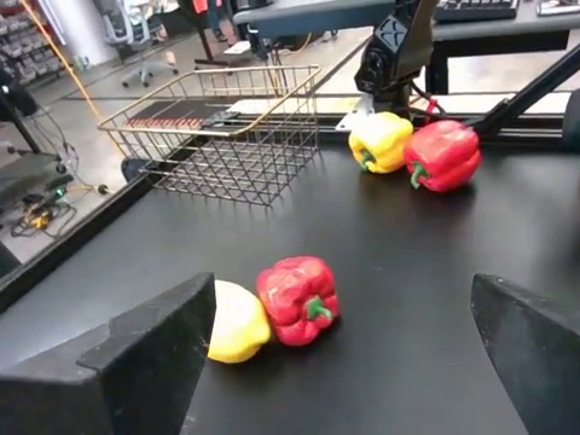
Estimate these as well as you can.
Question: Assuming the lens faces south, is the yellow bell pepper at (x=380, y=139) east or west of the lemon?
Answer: West

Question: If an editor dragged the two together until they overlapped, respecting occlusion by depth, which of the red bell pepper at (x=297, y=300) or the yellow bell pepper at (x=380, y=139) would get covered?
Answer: The yellow bell pepper

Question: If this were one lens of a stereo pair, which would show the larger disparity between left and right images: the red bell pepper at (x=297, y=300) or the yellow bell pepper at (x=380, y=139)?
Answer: The red bell pepper

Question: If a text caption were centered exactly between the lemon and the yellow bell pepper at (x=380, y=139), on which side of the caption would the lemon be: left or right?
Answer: Left

